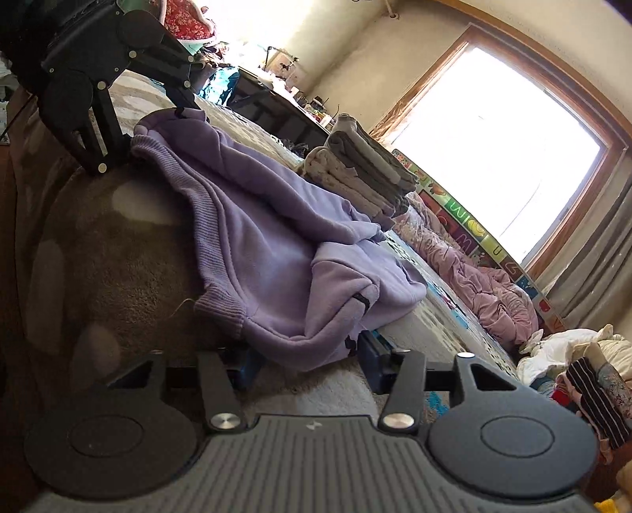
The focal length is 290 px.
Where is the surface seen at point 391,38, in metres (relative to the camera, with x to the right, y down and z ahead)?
(0.681, -1.942, 1.884)

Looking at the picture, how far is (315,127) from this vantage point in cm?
183.0

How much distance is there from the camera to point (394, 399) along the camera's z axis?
0.213 feet

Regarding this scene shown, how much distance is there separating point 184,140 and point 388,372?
22.2 cm

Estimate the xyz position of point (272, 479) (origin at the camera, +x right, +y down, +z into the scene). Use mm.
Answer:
(-7, 37, 42)

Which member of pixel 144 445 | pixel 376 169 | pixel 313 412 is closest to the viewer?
pixel 144 445

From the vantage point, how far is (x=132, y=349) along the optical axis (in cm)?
10.4

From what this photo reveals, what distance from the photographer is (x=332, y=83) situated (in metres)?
2.134

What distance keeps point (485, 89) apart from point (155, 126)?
7.748 feet

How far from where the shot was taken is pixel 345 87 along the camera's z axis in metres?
2.085

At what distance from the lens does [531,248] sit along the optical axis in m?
1.592

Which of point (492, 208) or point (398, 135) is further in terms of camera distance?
point (398, 135)

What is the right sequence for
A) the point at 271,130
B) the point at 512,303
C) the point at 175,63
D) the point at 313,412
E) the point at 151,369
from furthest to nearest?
1. the point at 271,130
2. the point at 512,303
3. the point at 175,63
4. the point at 313,412
5. the point at 151,369

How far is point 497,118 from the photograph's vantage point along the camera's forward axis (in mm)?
1608

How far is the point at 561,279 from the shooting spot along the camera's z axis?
135.1 centimetres

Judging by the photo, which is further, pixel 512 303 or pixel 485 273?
pixel 485 273

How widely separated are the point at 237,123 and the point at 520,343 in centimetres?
154.1

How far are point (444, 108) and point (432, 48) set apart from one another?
58.7cm

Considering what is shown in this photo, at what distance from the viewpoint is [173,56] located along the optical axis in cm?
18.5

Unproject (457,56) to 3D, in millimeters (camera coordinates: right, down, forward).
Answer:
(1157, -1667, 1675)

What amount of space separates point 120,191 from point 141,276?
72mm

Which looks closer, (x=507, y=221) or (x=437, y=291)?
(x=437, y=291)

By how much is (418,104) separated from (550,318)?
1764mm
